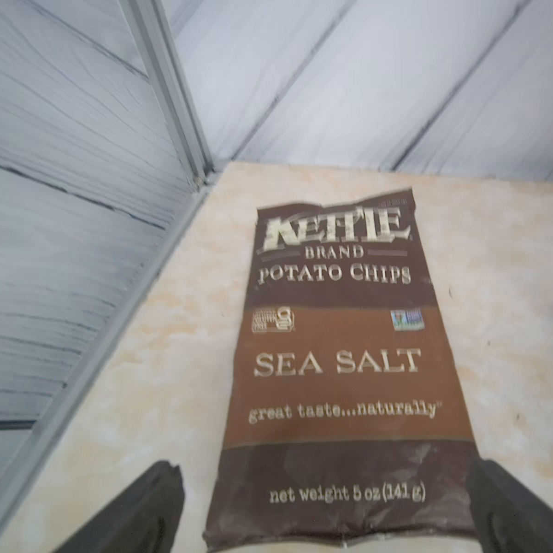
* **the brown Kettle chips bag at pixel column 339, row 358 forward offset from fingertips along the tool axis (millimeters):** 107
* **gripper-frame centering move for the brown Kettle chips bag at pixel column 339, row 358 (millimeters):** right by 20; down by 50
